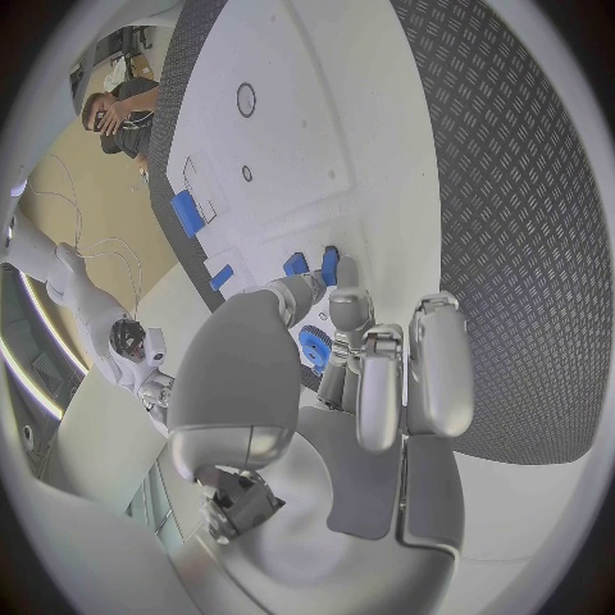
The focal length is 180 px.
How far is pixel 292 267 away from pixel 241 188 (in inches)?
3.40

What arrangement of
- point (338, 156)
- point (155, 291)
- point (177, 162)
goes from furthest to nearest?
point (155, 291) > point (177, 162) > point (338, 156)

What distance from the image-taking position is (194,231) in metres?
0.238

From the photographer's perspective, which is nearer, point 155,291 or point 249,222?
point 249,222

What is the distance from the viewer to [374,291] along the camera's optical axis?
133 mm

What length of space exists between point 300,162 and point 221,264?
222 millimetres

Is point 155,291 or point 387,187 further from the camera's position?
point 155,291

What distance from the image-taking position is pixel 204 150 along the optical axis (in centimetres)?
14.7

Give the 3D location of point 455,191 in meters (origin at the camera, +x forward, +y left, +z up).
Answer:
(0.069, -0.082, 0.054)

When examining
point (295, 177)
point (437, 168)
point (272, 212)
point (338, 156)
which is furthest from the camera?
point (272, 212)

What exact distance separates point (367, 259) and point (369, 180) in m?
0.045

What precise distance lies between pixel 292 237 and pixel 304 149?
0.206 ft

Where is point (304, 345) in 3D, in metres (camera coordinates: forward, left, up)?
(0.232, 0.008, -0.038)

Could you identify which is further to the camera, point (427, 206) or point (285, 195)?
point (285, 195)

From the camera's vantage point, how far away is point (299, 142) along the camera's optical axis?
0.095 metres

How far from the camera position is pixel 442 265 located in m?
0.097

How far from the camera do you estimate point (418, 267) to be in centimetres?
10.1

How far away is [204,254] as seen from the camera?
13.54 inches

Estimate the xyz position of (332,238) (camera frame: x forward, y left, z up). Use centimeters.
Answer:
(12.6, -1.7, 4.3)

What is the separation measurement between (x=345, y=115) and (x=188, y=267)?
2.038 ft

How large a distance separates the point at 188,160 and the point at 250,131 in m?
0.109

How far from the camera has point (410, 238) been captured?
9.5 centimetres

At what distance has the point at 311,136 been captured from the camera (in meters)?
0.088
